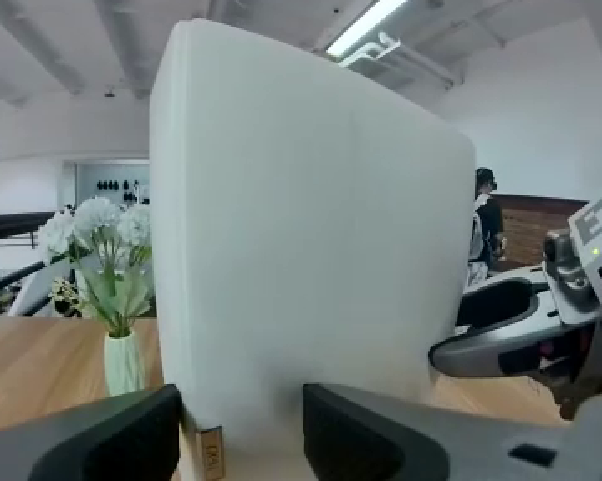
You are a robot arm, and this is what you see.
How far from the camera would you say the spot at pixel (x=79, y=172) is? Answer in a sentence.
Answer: The depth of the spot at pixel (x=79, y=172) is 190.8 in.
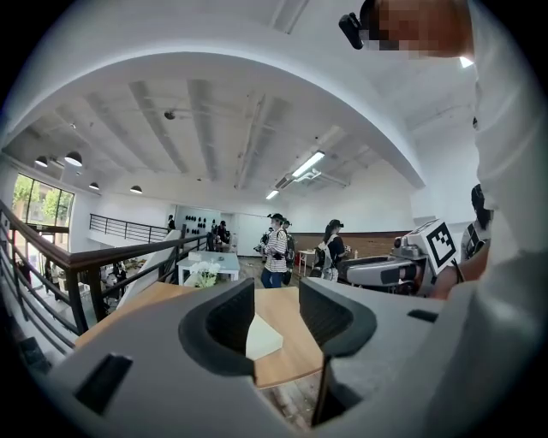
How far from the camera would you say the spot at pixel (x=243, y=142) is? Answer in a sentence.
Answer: The depth of the spot at pixel (x=243, y=142) is 127.6 in.
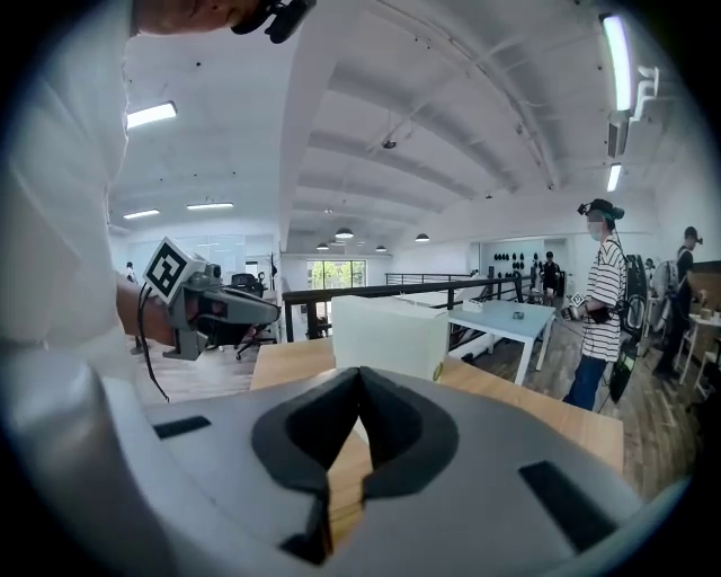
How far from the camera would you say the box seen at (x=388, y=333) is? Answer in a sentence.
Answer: The depth of the box seen at (x=388, y=333) is 10.1 in.
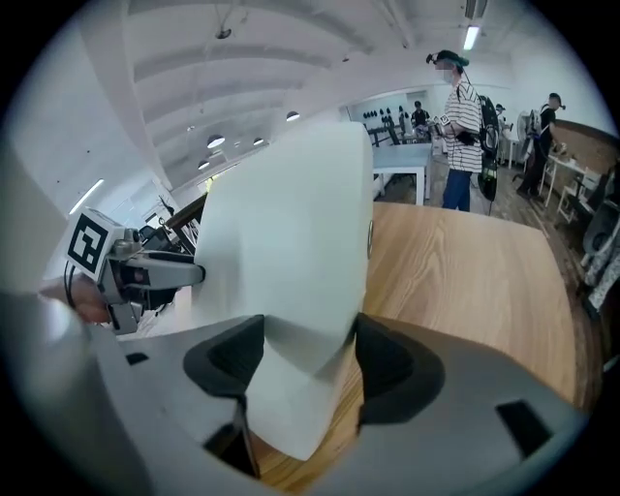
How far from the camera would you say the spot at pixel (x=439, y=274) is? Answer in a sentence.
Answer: The depth of the spot at pixel (x=439, y=274) is 9.2 in.
